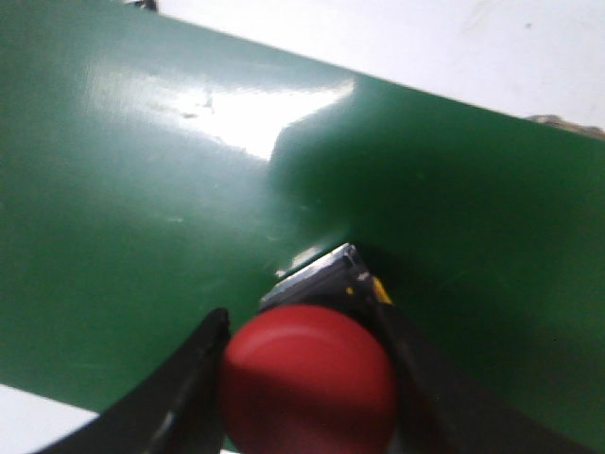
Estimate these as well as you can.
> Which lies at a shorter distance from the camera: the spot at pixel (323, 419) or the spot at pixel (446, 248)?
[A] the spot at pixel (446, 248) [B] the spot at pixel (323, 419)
[B] the spot at pixel (323, 419)
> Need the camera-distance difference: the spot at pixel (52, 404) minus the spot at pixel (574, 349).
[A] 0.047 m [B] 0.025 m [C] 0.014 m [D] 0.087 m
[D] 0.087 m
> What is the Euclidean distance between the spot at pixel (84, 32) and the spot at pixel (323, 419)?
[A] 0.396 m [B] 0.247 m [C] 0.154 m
[C] 0.154 m
